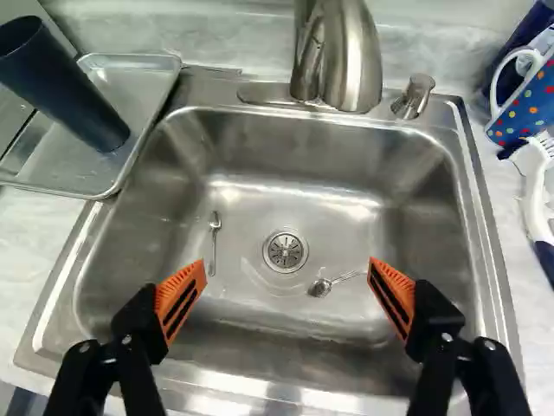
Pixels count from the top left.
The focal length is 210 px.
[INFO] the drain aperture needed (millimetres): 107
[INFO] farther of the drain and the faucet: drain
